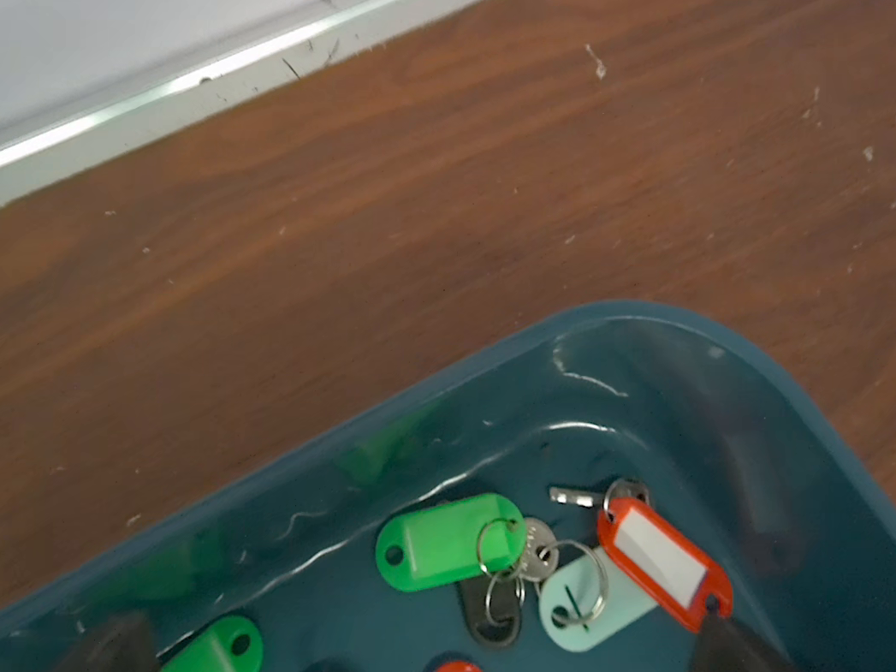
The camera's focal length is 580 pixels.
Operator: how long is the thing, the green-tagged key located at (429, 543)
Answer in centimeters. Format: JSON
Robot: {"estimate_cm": 4.9}
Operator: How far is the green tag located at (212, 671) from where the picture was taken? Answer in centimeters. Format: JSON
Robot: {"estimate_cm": 17.0}
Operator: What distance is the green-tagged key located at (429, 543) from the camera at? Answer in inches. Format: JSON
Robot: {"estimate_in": 7.3}
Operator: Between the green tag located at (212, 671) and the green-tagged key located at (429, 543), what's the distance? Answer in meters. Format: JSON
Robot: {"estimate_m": 0.072}
